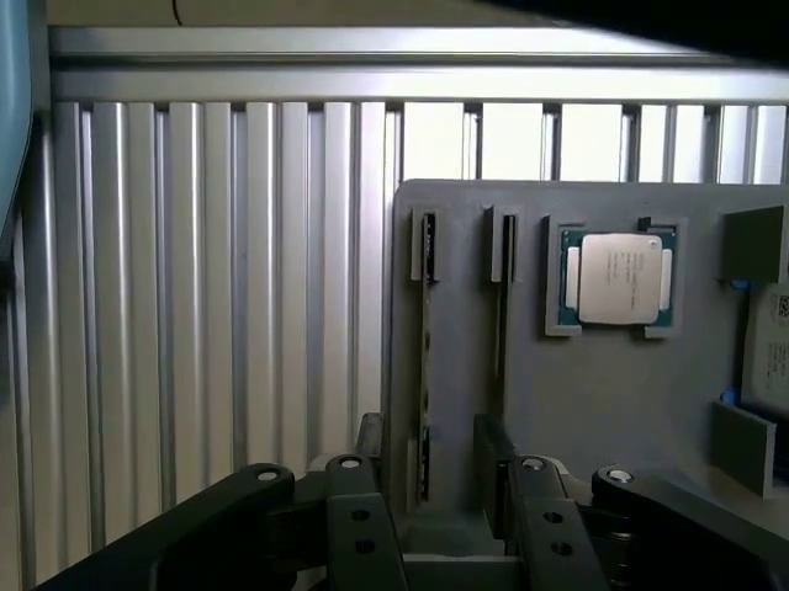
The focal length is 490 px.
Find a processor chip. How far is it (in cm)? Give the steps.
Location: (620, 282)
Edges: (621, 234), (621, 324)
Size in the image = 324 - 234 = 90 px
Actual size ≈ 4.2 cm
Distance = focal length · actual size / size in the image = 490 · 4.2 / 90 = 22.9 cm
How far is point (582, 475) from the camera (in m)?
0.25
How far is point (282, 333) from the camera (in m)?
0.26
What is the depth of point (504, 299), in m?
0.22
